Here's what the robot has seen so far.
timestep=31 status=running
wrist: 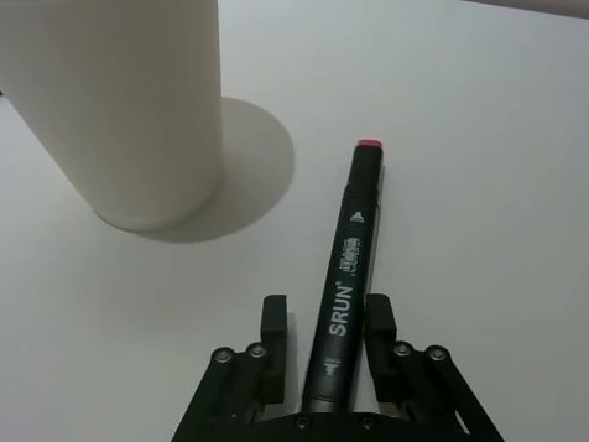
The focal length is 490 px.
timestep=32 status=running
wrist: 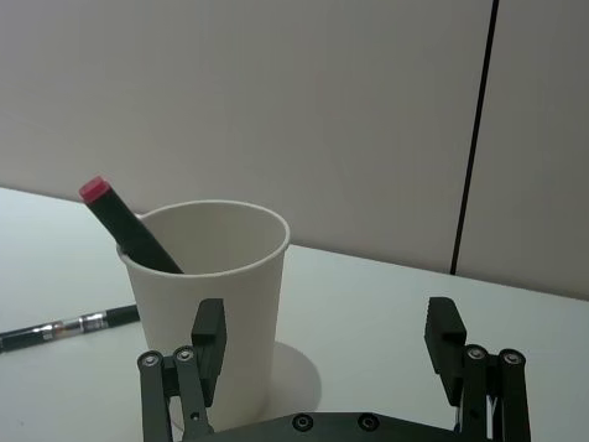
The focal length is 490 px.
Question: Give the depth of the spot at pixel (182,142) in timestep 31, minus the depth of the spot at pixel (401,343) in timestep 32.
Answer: -177 mm

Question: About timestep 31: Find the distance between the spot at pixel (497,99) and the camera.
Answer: 260 mm

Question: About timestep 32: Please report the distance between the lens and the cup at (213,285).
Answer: 219 mm

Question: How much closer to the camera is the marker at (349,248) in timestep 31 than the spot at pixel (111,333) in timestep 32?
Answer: 170 mm

